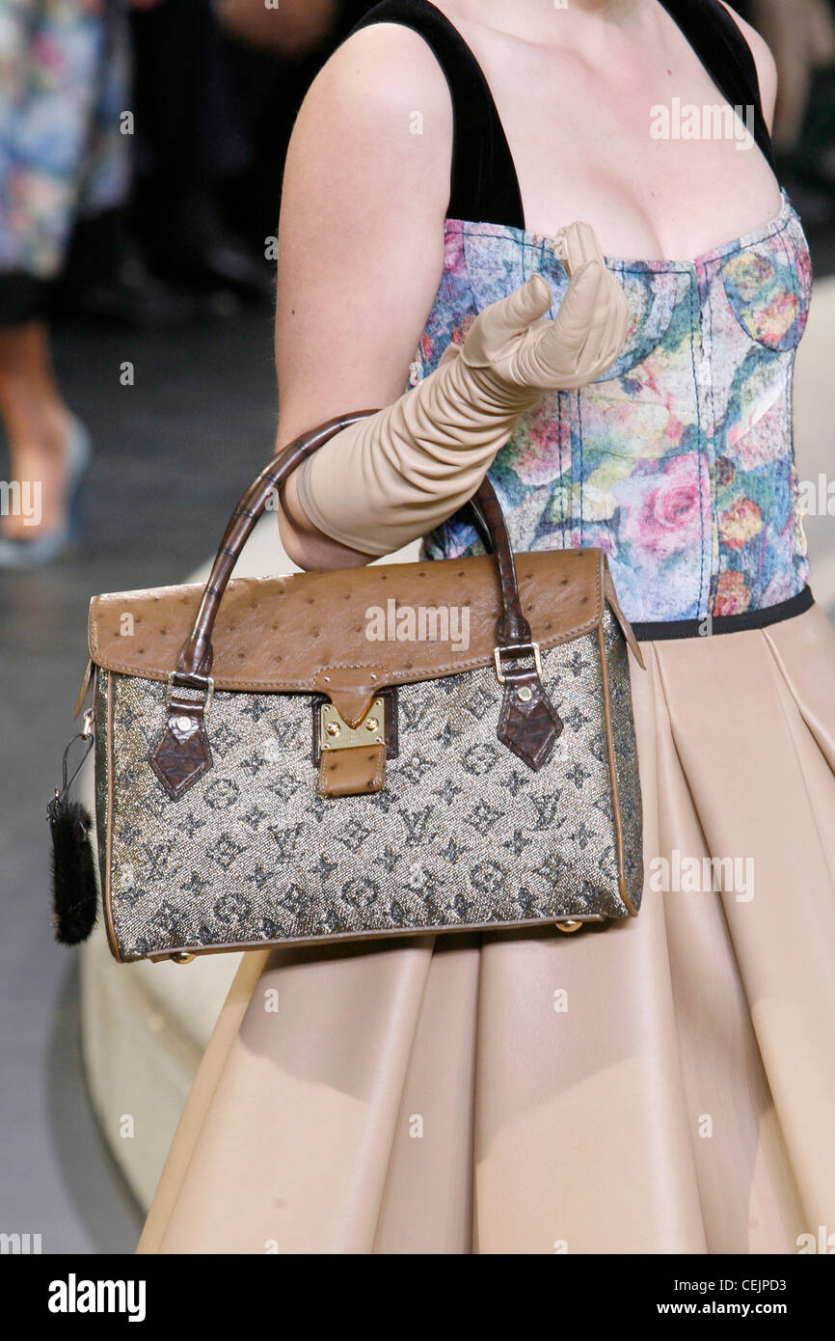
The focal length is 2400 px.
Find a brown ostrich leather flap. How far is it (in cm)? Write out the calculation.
Position in the image: (350, 622)
Edges: (93, 646), (607, 594)
Size in the image = sqrt((607 - 93)^2 + (646 - 594)^2) = 517 px
Real size: about 32.3 cm
Depth = focal length * real size / size in the image = 2400 * 32.3 / 517 = 149.9 cm
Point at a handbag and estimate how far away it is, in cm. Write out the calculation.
Position in the image: (363, 745)
Edges: (57, 793), (632, 721)
Size in the image = sqrt((632 - 57)^2 + (793 - 721)^2) = 579 px
Real size: about 35.8 cm
Depth = focal length * real size / size in the image = 2400 * 35.8 / 579 = 148.4 cm
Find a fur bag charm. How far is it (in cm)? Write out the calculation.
Position in the image: (71, 855)
Edges: (71, 943), (90, 710)
Size in the image = sqrt((90 - 71)^2 + (943 - 710)^2) = 234 px
Real size: about 15.7 cm
Depth = focal length * real size / size in the image = 2400 * 15.7 / 234 = 161.0 cm
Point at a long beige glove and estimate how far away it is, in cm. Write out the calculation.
Position in the image: (466, 408)
Edges: (326, 533), (610, 277)
Size in the image = sqrt((610 - 326)^2 + (533 - 277)^2) = 382 px
Real size: about 23.0 cm
Depth = focal length * real size / size in the image = 2400 * 23.0 / 382 = 144.5 cm
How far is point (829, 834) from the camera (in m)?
1.596
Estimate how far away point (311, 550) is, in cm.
155.7
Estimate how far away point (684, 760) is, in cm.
156.3
